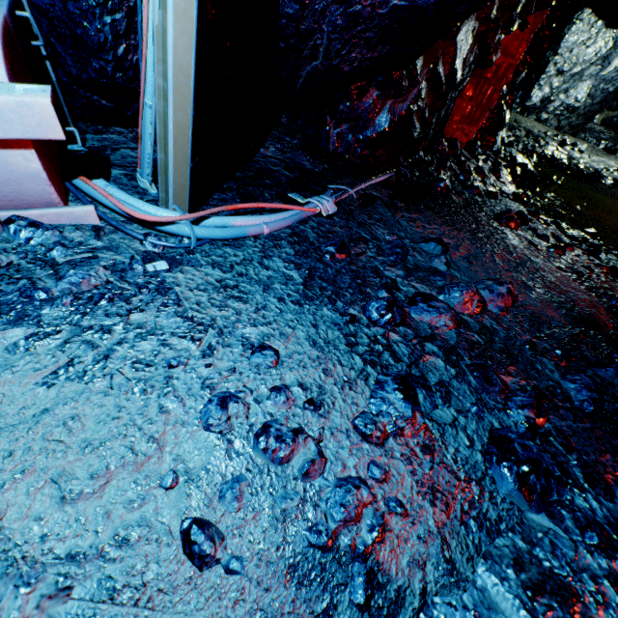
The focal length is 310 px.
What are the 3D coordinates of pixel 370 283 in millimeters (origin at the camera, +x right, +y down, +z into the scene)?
(409, -171, 2061)

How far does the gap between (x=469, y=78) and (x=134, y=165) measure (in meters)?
4.94

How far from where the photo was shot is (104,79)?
2061mm

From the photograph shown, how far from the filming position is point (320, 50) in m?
2.51

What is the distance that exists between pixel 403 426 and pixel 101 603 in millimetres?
1121

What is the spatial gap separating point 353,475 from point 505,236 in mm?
3256

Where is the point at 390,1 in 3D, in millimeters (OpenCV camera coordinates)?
(556, -2096, 2105)

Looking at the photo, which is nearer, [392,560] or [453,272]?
[392,560]

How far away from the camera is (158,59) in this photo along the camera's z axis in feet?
4.73

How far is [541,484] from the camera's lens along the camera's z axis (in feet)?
4.30

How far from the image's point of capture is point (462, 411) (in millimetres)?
1511

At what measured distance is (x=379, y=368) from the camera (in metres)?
1.56

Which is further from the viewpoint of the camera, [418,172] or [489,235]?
[418,172]

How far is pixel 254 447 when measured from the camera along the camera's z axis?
113 cm

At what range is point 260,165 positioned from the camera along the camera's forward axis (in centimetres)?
295

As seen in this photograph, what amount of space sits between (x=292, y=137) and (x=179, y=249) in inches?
88.1

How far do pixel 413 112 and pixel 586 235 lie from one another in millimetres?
3401

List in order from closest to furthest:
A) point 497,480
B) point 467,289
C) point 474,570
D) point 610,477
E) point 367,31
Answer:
point 474,570, point 497,480, point 610,477, point 467,289, point 367,31

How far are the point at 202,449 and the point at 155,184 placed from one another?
191 centimetres

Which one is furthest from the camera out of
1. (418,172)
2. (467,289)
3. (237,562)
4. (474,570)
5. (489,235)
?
(418,172)

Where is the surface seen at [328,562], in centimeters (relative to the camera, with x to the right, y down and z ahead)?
(6, 80, 98)

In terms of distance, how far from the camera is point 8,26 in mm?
1442

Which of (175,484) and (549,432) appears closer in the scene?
(175,484)
